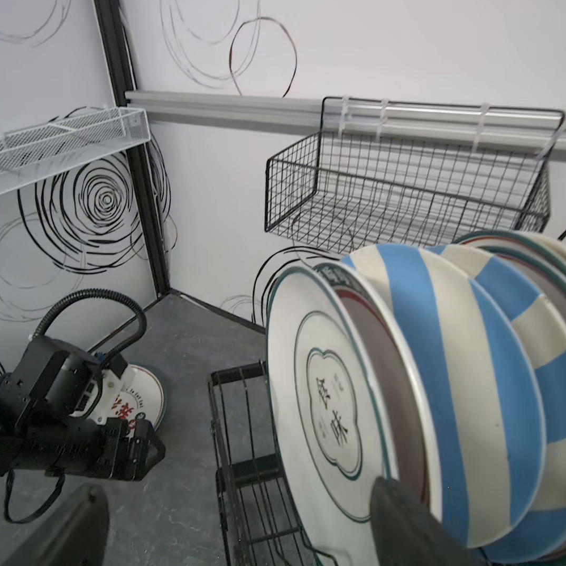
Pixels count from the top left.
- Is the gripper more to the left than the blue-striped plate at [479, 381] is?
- Yes.
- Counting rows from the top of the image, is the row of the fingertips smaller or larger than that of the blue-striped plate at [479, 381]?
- Larger.
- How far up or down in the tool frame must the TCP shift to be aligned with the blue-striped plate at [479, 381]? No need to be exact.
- Down by 4 cm.
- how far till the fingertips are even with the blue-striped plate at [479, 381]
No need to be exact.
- About 10 cm.
